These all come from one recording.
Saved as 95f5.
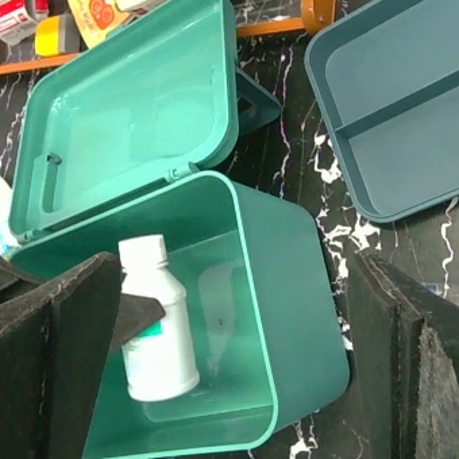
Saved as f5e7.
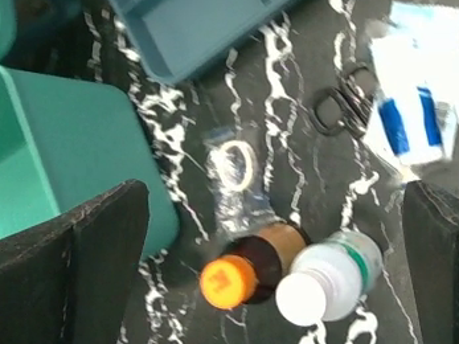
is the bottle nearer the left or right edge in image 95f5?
Left.
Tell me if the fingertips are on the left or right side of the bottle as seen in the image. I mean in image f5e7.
Left.
